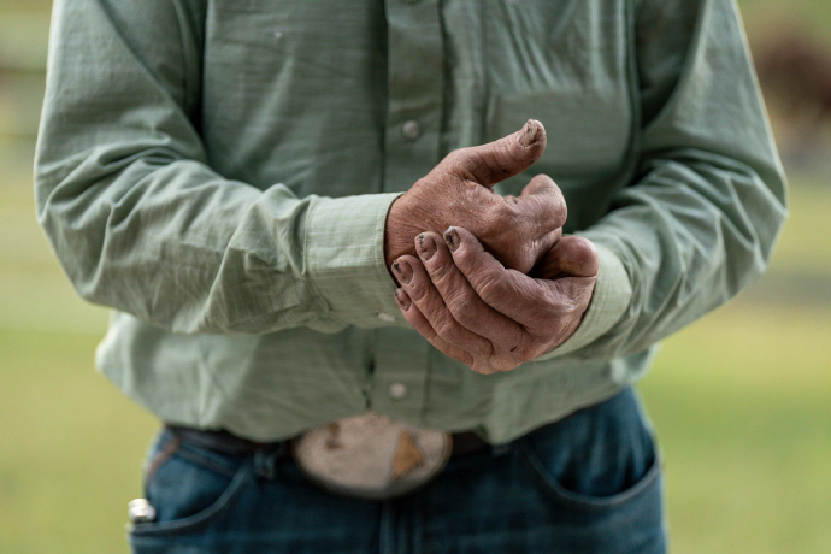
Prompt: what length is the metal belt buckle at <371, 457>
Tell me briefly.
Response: Approximately 110 mm.

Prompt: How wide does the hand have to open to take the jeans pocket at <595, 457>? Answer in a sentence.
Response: It's about 97 mm across.

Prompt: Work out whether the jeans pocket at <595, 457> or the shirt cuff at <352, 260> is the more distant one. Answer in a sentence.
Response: I think the jeans pocket.

